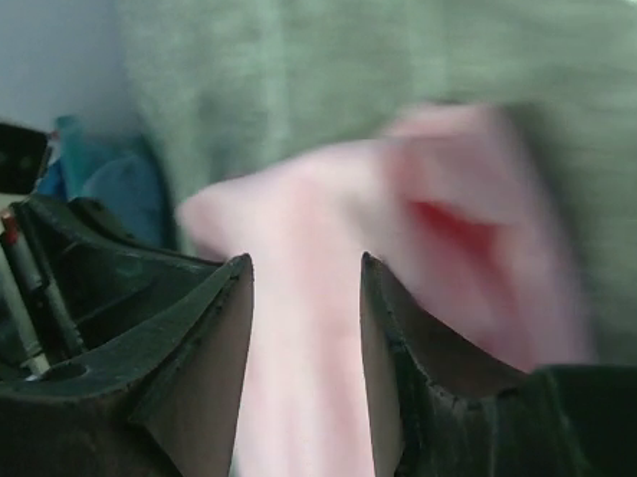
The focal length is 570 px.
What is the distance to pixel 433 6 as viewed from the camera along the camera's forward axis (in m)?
0.140

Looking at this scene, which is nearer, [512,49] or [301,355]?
[512,49]

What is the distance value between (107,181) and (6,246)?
0.223m

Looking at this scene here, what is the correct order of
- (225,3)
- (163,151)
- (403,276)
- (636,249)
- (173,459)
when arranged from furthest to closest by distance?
(163,151)
(225,3)
(403,276)
(636,249)
(173,459)

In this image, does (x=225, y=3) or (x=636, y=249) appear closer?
(x=636, y=249)

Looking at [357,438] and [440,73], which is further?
[357,438]

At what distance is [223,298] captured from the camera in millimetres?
114

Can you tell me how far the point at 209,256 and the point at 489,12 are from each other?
199mm

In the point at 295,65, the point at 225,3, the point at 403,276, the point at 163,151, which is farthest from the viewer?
the point at 163,151

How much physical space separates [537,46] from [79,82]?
2.206ft

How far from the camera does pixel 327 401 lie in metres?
0.210

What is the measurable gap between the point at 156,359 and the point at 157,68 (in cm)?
44.8

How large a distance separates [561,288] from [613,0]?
56 millimetres

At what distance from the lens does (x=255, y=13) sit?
252 millimetres

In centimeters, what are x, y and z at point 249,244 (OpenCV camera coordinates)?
(-2.9, 0.3, 24.2)

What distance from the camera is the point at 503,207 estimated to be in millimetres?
118

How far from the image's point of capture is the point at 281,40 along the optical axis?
230mm

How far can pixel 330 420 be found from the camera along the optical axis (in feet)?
0.694

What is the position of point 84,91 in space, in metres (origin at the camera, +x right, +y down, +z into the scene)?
(-0.287, -0.180, 0.681)

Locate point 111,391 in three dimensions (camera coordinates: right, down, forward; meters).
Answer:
(-0.022, 0.016, 0.062)

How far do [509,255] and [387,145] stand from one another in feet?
0.126

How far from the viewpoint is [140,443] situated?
6.7 cm

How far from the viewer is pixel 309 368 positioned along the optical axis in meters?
0.215
